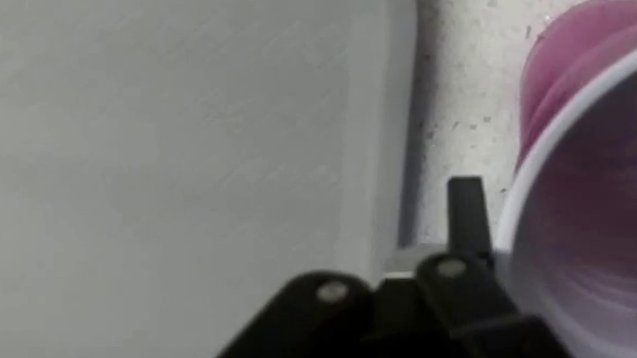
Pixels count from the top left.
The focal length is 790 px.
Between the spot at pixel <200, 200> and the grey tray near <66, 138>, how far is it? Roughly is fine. Approx. 5 cm
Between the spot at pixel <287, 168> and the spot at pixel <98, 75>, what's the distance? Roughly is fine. Approx. 6 cm
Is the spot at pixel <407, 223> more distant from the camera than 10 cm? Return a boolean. True
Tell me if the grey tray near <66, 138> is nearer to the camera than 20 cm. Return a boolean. False
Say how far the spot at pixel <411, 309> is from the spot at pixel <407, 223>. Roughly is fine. Approx. 14 cm
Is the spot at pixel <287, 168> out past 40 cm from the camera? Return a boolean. False
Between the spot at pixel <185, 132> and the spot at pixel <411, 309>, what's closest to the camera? The spot at pixel <411, 309>
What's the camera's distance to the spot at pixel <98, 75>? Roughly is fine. Approx. 26 cm
